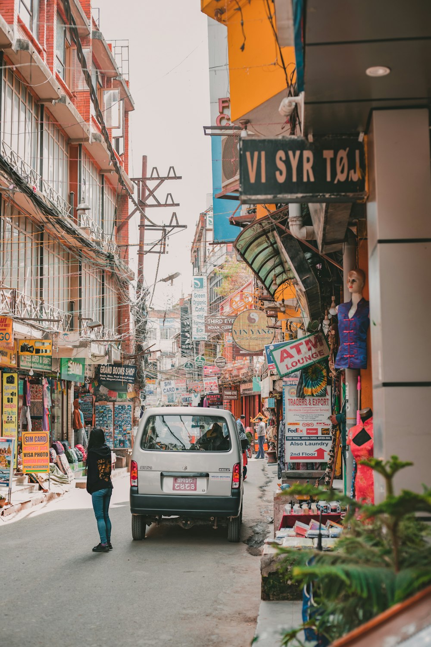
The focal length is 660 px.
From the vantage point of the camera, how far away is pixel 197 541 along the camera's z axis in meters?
10.7

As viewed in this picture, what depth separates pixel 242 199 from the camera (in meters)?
4.85

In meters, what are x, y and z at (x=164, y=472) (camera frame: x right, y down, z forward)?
(-0.80, 2.35, 10.36)

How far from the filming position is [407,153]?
4.74m

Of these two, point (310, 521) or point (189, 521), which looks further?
point (189, 521)

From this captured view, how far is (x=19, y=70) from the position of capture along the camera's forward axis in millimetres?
20891

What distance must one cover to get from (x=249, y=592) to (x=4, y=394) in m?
13.3

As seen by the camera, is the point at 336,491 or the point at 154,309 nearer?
the point at 336,491

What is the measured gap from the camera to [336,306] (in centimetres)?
978

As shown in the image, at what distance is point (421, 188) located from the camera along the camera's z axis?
470cm

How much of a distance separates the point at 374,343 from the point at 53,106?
71.7ft

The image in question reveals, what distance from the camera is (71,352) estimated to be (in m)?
23.4

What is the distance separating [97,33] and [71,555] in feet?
87.4

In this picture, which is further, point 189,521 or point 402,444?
point 189,521

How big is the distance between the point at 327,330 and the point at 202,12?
5248 millimetres

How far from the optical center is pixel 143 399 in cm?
4703

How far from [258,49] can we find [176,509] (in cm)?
685

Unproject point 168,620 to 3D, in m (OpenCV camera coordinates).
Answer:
(-0.45, 2.85, 6.33)

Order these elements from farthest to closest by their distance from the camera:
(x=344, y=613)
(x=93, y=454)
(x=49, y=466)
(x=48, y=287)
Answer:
(x=48, y=287) > (x=49, y=466) > (x=93, y=454) > (x=344, y=613)

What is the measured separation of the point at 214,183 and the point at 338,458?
899cm

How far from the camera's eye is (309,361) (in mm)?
11484

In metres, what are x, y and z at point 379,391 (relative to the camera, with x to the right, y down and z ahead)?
(1.16, 0.48, 4.66)

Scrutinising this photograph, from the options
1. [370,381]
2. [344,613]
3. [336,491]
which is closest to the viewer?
[344,613]
